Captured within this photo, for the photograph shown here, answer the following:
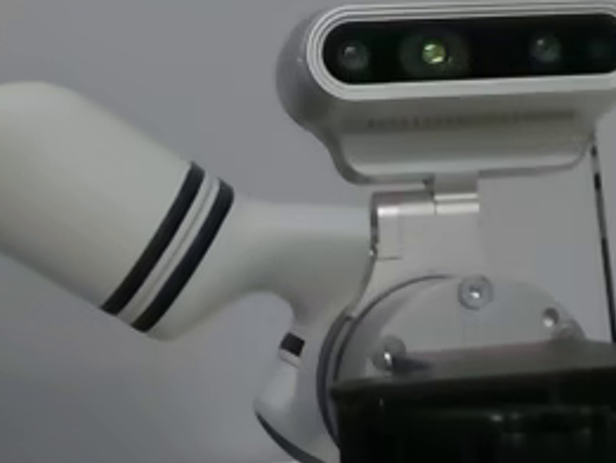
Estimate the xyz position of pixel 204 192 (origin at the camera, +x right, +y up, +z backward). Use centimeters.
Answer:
(-3.4, 1.3, -47.7)

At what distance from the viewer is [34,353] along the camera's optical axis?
0.823 meters

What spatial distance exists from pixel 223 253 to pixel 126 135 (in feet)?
0.166

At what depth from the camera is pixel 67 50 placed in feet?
2.587

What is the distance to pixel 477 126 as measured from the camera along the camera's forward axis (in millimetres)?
436

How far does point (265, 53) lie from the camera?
2.568ft

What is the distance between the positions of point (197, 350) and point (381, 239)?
375 millimetres

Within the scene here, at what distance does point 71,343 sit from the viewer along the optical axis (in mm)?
822

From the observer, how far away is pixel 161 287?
46.3 cm

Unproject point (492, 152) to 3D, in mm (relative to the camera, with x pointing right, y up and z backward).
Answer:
(58, 25, -446)

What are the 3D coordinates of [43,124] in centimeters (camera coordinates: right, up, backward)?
(-8.3, 3.4, -45.4)

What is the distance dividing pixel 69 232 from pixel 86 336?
1.228 ft

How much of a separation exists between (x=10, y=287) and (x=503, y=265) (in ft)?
0.907

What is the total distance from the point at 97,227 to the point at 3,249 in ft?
0.107

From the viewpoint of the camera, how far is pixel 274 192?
0.798m

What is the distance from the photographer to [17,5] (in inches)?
30.92

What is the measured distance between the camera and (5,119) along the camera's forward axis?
1.476ft
